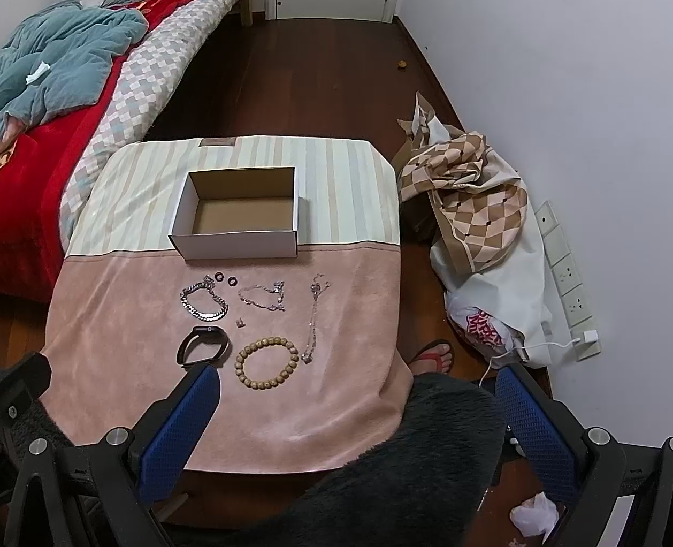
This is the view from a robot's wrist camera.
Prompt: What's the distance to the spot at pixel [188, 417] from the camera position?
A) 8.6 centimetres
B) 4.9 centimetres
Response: A) 8.6 centimetres

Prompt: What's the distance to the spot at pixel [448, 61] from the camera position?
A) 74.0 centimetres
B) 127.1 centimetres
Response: B) 127.1 centimetres

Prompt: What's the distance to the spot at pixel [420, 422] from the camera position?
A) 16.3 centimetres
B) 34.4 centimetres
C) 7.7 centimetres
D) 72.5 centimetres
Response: B) 34.4 centimetres

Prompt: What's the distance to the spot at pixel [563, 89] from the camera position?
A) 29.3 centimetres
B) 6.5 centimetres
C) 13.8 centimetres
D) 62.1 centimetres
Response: D) 62.1 centimetres

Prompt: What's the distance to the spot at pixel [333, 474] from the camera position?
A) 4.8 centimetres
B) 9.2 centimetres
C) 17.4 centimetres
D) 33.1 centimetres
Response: D) 33.1 centimetres

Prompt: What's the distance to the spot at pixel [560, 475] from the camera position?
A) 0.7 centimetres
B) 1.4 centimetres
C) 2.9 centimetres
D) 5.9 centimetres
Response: D) 5.9 centimetres

